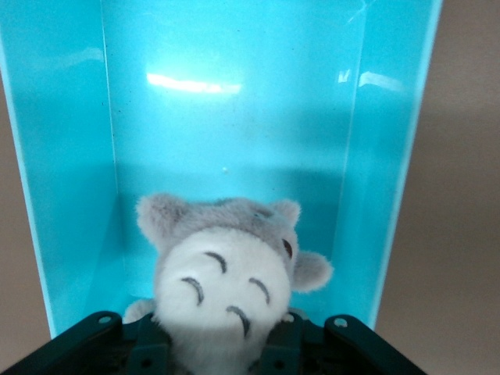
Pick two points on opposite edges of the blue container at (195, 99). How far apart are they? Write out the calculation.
True size ≈ 24.3 cm
Edge pixels: (19, 167), (406, 167)
Size in pixels = 406 - 19 = 387 px
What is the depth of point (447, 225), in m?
0.291
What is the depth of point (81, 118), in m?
0.241
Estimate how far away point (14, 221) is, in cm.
31.9
